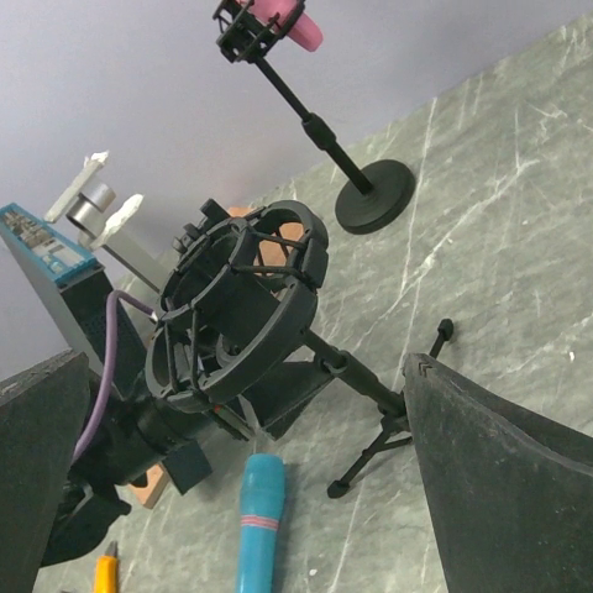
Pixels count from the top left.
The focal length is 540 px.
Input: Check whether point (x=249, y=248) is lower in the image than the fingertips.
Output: No.
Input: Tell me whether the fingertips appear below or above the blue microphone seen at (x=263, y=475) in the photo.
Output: In the photo, the fingertips are above the blue microphone seen at (x=263, y=475).
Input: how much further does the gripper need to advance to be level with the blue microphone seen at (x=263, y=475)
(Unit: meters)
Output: Still 0.122 meters.
